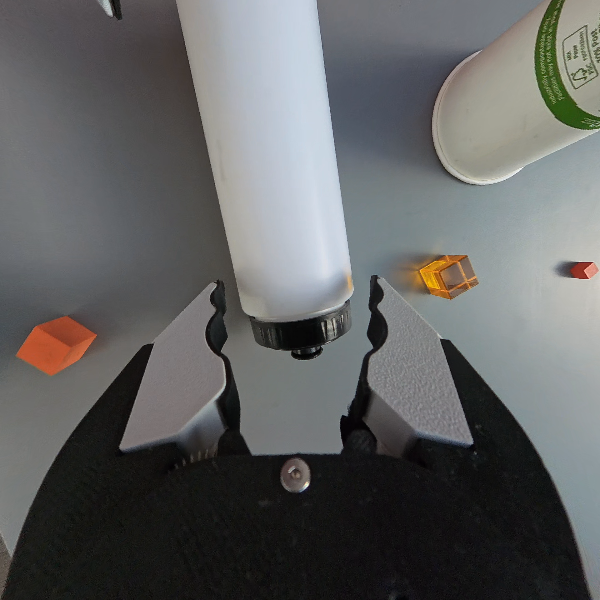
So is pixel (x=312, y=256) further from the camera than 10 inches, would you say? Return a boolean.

False

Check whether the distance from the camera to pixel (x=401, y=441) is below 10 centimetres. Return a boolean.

True

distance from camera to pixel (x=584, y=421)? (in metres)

Approximately 0.243 metres

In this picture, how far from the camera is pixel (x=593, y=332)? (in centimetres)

Approximately 22.7 centimetres

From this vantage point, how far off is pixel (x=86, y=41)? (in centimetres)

Approximately 16.1 centimetres

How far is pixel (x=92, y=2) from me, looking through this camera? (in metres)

Approximately 0.158 metres

